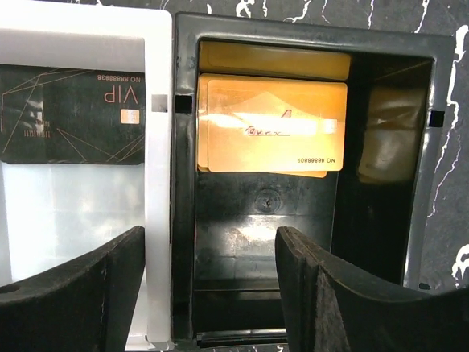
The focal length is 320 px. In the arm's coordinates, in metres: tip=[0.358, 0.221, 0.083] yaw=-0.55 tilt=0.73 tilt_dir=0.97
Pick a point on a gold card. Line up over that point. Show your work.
Gold card: at (269, 124)
Spot straight below the gripper: (209, 206)
Gap right in the picture ≈ 0.037 m
Gap up in the picture ≈ 0.053 m
Picture right, in the arm's axes = (cos(yaw), sin(yaw)) = (cos(-0.55), sin(-0.55)) = (0.853, -0.523)
Picture up, in the arm's axes = (-sin(yaw), cos(yaw)) = (0.523, 0.853)
Move = gap right * picture right + gap up * picture up = 0.037 * (0.853, -0.523) + 0.053 * (0.523, 0.853) = (0.059, 0.026) m
New position = tip + move = (0.358, 0.221) + (0.059, 0.026) = (0.417, 0.247) m
Distance to move = sqrt(0.059^2 + 0.026^2) = 0.064 m
Lined up to begin with (within 0.02 m)? 0.064 >= 0.02, so no
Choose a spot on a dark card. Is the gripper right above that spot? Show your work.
Dark card: at (56, 116)
Spot straight below the gripper: (209, 206)
Gap right in the picture ≈ -0.090 m
Gap up in the picture ≈ 0.057 m
Picture right, in the arm's axes = (cos(yaw), sin(yaw)) = (cos(-0.55), sin(-0.55)) = (0.853, -0.523)
Picture up, in the arm's axes = (-sin(yaw), cos(yaw)) = (0.523, 0.853)
Move = gap right * picture right + gap up * picture up = -0.090 * (0.853, -0.523) + 0.057 * (0.523, 0.853) = (-0.047, 0.096) m
New position = tip + move = (0.358, 0.221) + (-0.047, 0.096) = (0.311, 0.317) m
Distance to move = sqrt((-0.047)^2 + 0.096^2) = 0.107 m
Lined up (within 0.02 m)? 0.107 >= 0.02, so no
